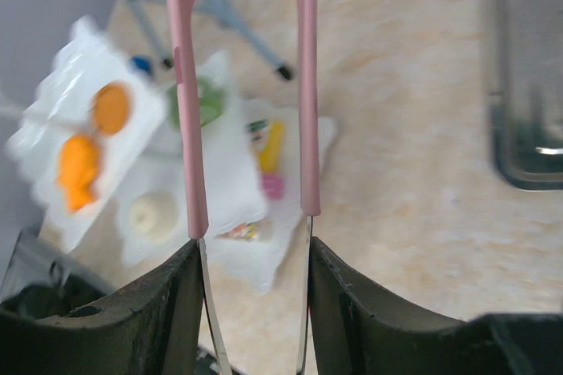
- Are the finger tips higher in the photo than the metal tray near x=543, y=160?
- No.
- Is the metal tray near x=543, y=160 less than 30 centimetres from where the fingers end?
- No.
